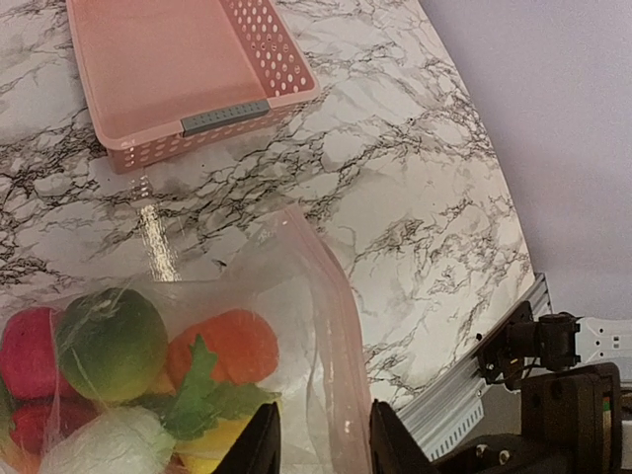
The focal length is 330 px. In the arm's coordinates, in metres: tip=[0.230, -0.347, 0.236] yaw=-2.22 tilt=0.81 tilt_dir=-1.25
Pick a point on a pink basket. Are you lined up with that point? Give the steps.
Pink basket: at (183, 74)
Where the gripper would land if it went straight down: (202, 350)
Gap right in the image ≈ -0.049 m
Gap up in the image ≈ 0.287 m
Image right, in the arm's axes = (cos(yaw), sin(yaw)) = (cos(-2.22), sin(-2.22)) = (-0.605, -0.797)
Image up, in the arm's axes = (-sin(yaw), cos(yaw)) = (0.797, -0.605)
Move = gap right × image right + gap up × image up = -0.049 × (-0.605, -0.797) + 0.287 × (0.797, -0.605) = (0.258, -0.135) m
New position = tip + move = (0.230, -0.347) + (0.258, -0.135) = (0.488, -0.482) m
Length of the move = √(0.258² + (-0.135)²) = 0.291 m
Lined up (within 0.02 m)? 0.291 ≥ 0.02, so no
